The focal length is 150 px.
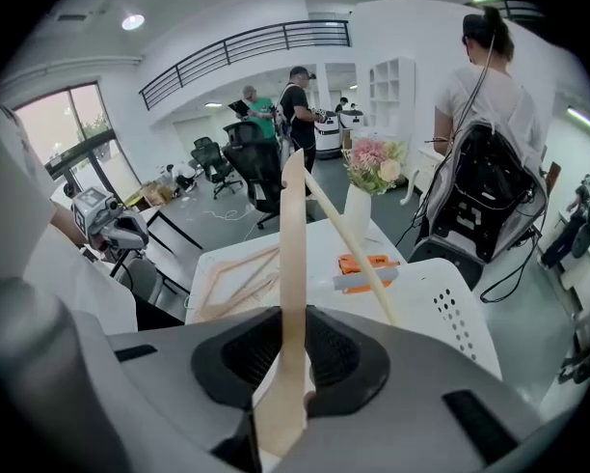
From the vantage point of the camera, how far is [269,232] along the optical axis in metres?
1.719

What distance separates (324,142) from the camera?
2.858 m

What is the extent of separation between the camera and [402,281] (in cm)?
16.7

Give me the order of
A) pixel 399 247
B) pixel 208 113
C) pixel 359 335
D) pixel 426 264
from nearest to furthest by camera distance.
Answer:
pixel 359 335, pixel 426 264, pixel 399 247, pixel 208 113

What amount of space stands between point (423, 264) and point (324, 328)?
16.7 centimetres

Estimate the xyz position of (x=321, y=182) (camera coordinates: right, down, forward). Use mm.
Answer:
(449, -906, 2364)

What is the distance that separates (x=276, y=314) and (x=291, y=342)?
0.102 ft

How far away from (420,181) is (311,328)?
246.2 cm

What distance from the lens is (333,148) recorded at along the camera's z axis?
2963mm

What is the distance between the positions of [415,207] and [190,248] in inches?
123.40

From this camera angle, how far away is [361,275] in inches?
6.49

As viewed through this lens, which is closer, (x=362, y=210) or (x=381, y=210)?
(x=362, y=210)

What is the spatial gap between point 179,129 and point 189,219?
393.0cm

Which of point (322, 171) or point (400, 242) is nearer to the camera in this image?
point (400, 242)

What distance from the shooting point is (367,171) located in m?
0.252

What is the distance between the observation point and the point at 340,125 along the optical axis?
2.741m

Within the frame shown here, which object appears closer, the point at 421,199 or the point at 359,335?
the point at 359,335

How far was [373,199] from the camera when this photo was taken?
1857 mm

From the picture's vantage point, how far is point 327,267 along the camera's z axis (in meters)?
0.417

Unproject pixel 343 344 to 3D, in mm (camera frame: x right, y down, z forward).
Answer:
(26, 57, 65)

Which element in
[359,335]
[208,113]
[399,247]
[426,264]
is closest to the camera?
[359,335]

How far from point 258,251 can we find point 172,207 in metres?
3.980

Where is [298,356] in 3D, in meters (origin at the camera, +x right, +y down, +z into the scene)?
(0.003, 0.099, 0.100)
